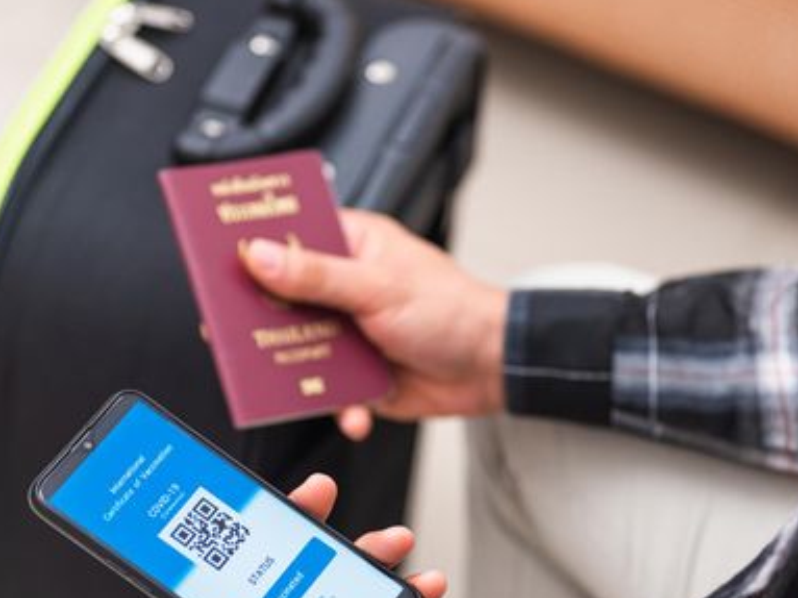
Work out which of the spot at 176,561 and the spot at 684,294 is closer to the camera. the spot at 176,561
how about the passport cover seen at 255,319, is it farther than 49 cm from the camera
True or false? true
Say how much deeper the spot at 267,290 sits than the phone screen seen at 223,546. A rough figure will do. 15 cm
